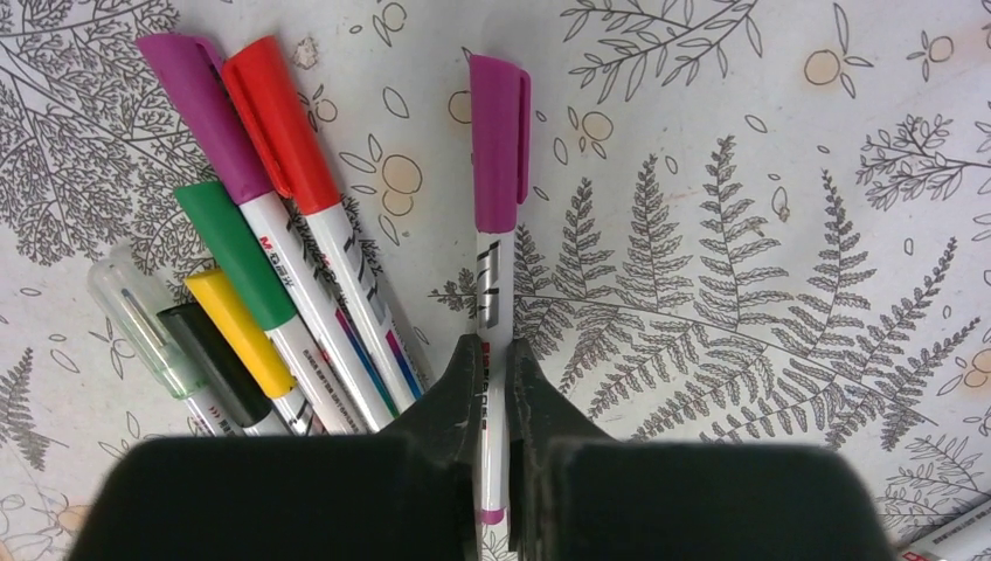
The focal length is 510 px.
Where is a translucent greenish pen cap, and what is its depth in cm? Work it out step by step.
Pixel: (132, 297)
Edge pixels: (103, 260), (201, 386)
Size in pixels = √((201 - 103)² + (386 - 260)²) = 160 px
True size ≈ 4.5 cm
Distance = focal length · true size / size in pixels = 510 · 4.5 / 160 = 14.3 cm
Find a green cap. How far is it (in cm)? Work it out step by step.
Pixel: (221, 227)
Edge pixels: (194, 184), (284, 323)
Size in pixels = √((284 - 194)² + (323 - 184)²) = 166 px
True size ≈ 4.1 cm
Distance = focal length · true size / size in pixels = 510 · 4.1 / 166 = 12.6 cm
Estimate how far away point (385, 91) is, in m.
0.127
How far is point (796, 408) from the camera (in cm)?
15.9
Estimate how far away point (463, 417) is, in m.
0.087
